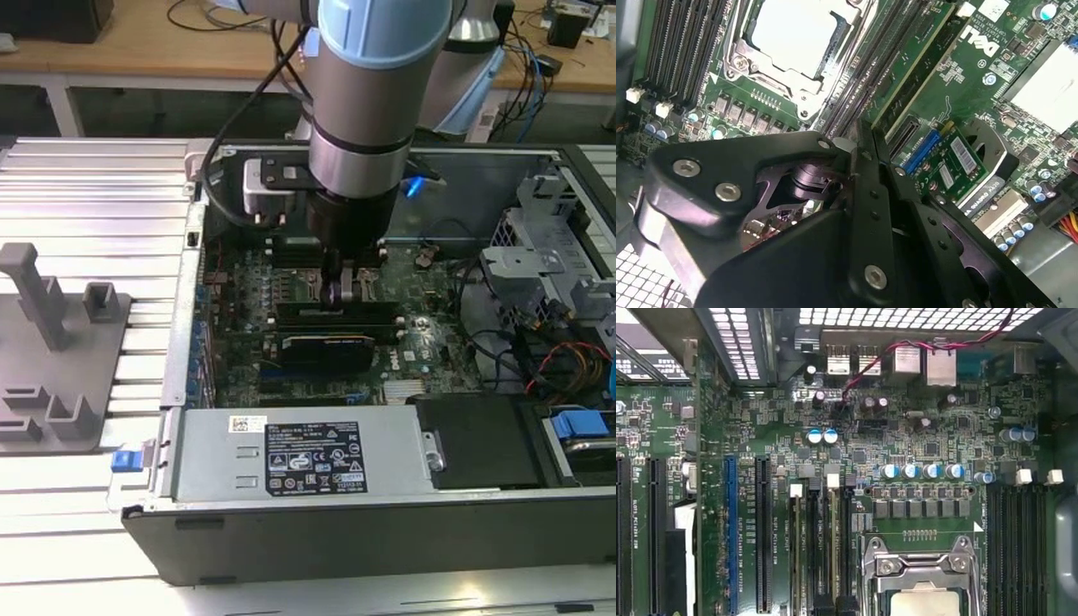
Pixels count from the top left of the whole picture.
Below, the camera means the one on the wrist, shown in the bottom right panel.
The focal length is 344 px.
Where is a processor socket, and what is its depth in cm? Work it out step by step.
Pixel: (922, 600)
Edges: (858, 591), (980, 594)
Span in the image = √((980 - 858)² + (594 - 591)²) = 122 px
True span ≈ 7.5 cm
Depth = focal length × true span / span in the image = 344 × 7.5 / 122 = 21.1 cm
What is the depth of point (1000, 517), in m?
0.213
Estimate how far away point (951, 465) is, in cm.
20.8
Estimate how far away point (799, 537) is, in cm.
20.4
